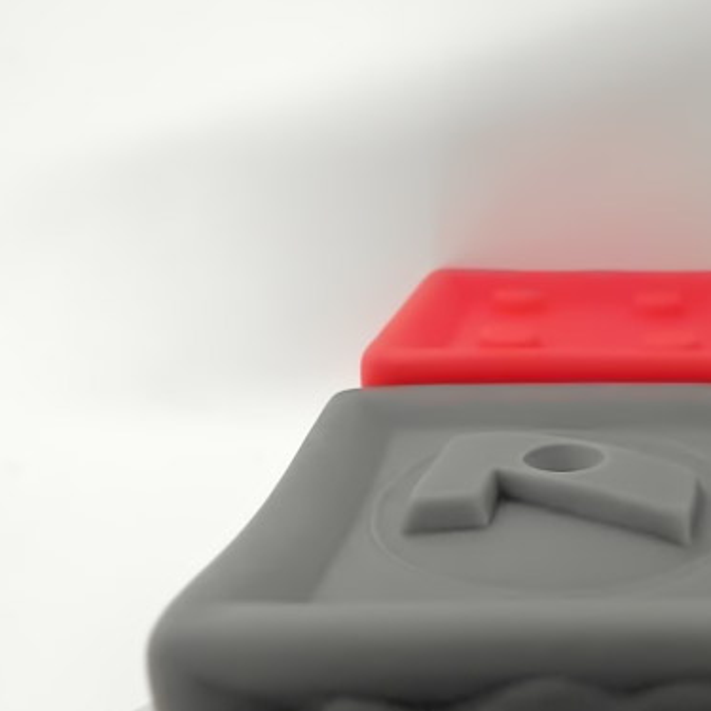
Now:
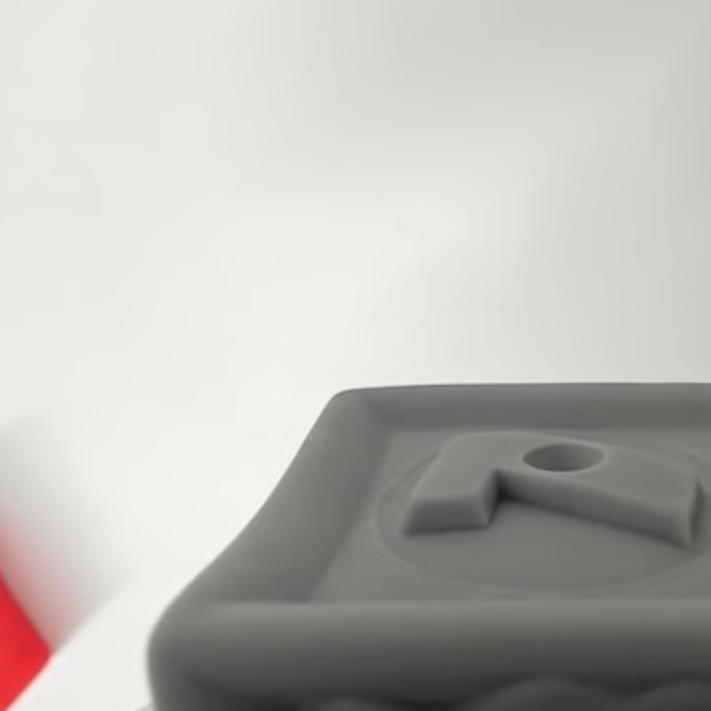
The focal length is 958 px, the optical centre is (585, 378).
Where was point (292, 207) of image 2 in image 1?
out of view
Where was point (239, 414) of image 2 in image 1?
out of view
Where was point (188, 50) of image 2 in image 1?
out of view
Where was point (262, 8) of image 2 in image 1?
out of view
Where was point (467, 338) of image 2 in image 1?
out of view
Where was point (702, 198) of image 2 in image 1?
out of view
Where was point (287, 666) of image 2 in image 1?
on the gripper
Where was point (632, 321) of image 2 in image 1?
out of view
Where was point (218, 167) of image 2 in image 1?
out of view
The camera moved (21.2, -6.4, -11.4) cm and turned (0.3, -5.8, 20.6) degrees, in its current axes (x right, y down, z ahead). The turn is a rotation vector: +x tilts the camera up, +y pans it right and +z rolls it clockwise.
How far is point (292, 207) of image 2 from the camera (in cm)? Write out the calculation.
Same point in image 1: out of view, so can't triangulate
Estimated depth ≈ 24.9 cm
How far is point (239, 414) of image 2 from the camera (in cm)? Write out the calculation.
Same point in image 1: out of view, so can't triangulate
Estimated depth ≈ 26.6 cm
